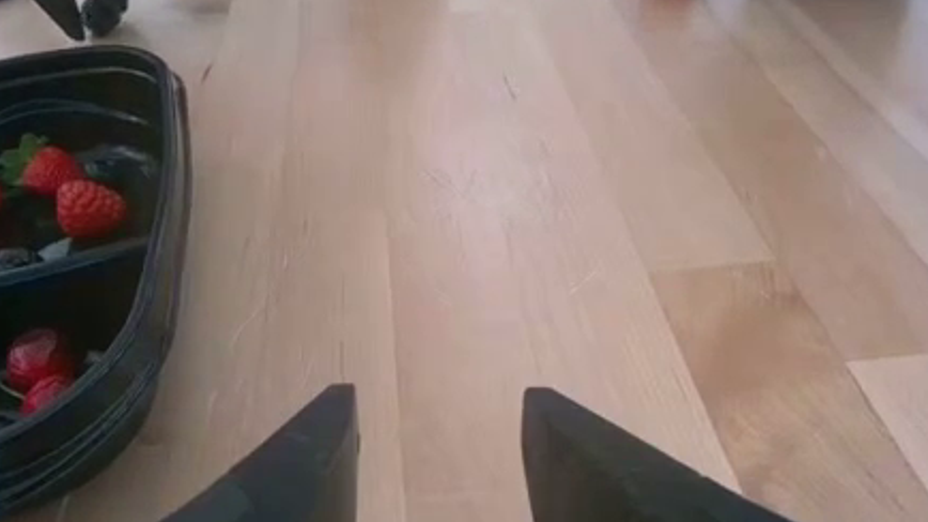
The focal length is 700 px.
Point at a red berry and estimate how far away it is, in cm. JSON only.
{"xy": [90, 206], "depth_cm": 28.6}
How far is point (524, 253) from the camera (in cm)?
26.4
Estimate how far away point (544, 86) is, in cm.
34.6
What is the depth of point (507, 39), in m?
0.384
